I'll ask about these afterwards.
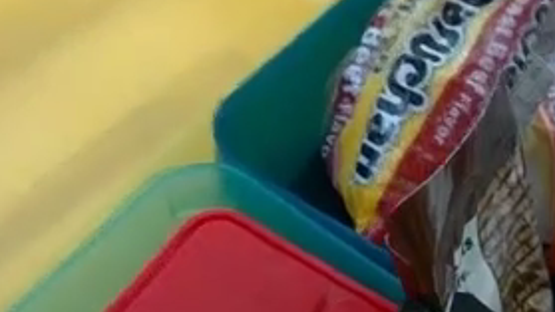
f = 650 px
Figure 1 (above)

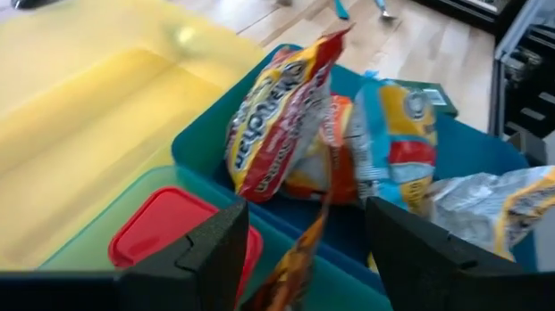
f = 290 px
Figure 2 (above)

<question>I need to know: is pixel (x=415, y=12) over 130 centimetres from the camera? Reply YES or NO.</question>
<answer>NO</answer>
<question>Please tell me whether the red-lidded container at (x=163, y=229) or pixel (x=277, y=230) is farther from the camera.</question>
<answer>Pixel (x=277, y=230)</answer>
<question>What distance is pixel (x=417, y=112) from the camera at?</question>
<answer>19.1 centimetres</answer>
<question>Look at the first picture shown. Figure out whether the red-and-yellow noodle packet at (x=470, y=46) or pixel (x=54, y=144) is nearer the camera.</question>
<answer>The red-and-yellow noodle packet at (x=470, y=46)</answer>
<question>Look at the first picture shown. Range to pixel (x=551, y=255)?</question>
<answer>23.0 centimetres</answer>
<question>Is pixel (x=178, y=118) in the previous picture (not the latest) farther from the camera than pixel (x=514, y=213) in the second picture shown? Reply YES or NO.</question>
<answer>YES</answer>
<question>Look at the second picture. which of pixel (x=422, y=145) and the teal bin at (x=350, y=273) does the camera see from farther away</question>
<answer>Pixel (x=422, y=145)</answer>
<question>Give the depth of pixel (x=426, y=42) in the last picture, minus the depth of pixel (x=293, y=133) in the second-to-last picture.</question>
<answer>26.4 centimetres</answer>
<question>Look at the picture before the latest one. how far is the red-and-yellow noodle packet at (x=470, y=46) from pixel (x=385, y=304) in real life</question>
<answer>8.1 centimetres</answer>
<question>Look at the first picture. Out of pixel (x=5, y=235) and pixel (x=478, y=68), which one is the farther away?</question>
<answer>Pixel (x=5, y=235)</answer>
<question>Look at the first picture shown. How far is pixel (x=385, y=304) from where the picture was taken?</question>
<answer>14.2 centimetres</answer>
